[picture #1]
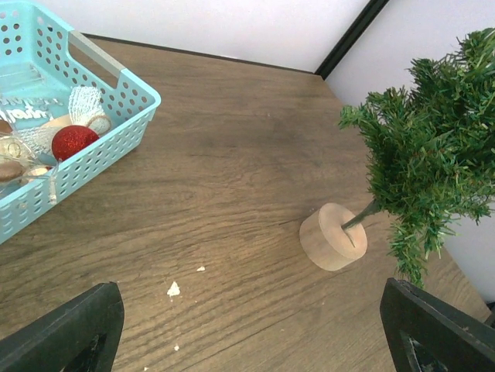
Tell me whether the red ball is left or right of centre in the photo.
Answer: left
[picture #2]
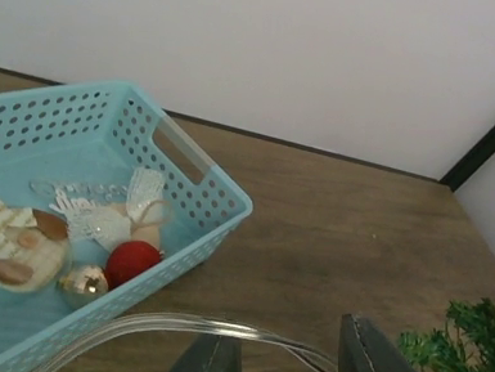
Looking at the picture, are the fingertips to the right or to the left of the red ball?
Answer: right
